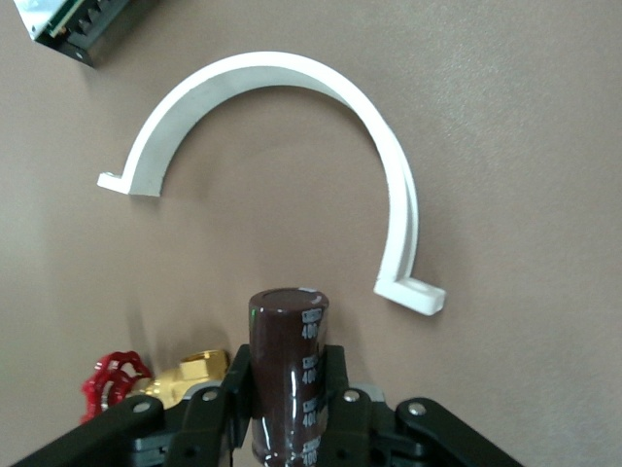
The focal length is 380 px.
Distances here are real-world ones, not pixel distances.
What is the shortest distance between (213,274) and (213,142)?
2.91 inches

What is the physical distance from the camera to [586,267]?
14.9cm

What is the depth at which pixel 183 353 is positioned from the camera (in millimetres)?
220

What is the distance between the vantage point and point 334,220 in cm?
18.5

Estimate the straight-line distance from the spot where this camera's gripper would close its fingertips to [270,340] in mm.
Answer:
46

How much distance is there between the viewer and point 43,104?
0.261 meters

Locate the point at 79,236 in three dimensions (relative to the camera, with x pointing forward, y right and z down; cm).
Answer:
(25.0, -15.7, -0.1)

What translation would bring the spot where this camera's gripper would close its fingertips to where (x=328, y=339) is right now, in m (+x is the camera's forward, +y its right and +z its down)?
(0.023, 0.018, -0.012)

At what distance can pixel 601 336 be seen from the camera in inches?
5.80

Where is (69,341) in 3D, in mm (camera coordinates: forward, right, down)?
(255, -167, 71)

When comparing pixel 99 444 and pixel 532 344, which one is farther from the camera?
pixel 532 344

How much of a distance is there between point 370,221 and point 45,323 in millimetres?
242

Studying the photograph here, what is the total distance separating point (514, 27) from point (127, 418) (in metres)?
0.201

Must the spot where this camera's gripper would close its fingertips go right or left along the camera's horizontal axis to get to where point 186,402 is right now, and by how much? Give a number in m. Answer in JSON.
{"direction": "left", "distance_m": 0.032}

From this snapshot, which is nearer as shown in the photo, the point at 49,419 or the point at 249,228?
the point at 249,228

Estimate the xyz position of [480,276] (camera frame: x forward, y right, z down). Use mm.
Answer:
(163, 72, 17)

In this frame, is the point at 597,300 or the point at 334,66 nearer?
the point at 597,300

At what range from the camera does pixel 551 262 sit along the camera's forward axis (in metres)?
0.153

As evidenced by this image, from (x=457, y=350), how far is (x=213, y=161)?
15.8cm

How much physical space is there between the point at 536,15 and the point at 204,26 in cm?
16.7

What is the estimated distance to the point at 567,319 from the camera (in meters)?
0.151

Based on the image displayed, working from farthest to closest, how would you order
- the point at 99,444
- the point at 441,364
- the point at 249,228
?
the point at 249,228 → the point at 441,364 → the point at 99,444

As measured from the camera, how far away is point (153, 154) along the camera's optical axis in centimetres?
20.5

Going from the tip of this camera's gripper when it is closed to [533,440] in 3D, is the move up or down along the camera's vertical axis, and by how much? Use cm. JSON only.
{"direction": "down", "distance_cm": 2.3}

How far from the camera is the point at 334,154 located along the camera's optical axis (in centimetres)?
18.5

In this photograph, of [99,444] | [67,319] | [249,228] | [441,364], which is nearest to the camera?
[99,444]
